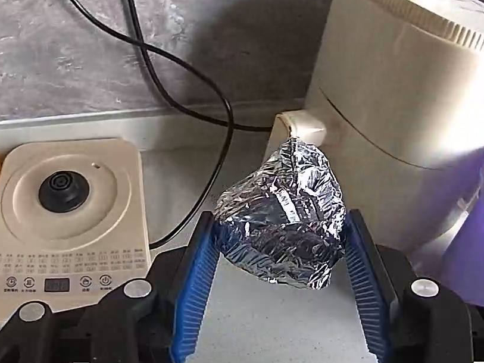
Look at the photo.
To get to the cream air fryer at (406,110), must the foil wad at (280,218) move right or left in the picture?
right
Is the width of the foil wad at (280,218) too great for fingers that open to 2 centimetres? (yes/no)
yes
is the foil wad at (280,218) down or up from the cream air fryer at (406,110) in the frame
down
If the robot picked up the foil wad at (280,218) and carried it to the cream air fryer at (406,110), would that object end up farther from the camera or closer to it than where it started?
farther
